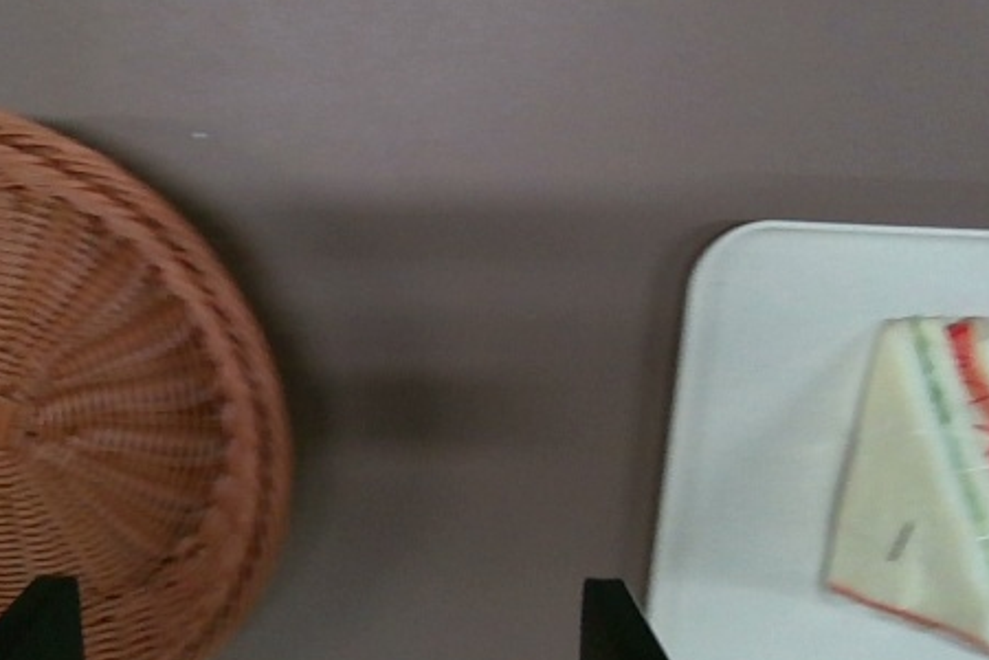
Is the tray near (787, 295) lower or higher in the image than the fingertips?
In the image, the tray near (787, 295) appears higher than the fingertips.

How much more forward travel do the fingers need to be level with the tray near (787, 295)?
23.7 centimeters in the pointing direction.

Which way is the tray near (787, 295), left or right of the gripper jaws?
Right, no doubt.

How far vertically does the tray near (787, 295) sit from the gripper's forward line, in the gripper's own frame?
About 2.3 centimeters up.

